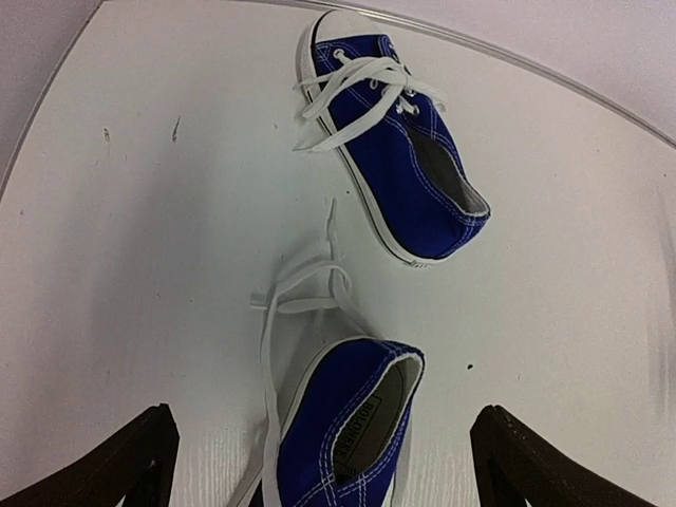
Operator: Relative to the point at [587, 150], how far back does the point at [620, 113] sit?
Robot: By about 6.5 centimetres.
Operator: i need the depth for the point at [599, 349]
Robot: 28.0 centimetres, roughly.
Operator: What is the depth value of the point at [606, 100]?
Robot: The camera is 42.6 centimetres from the point at [606, 100].
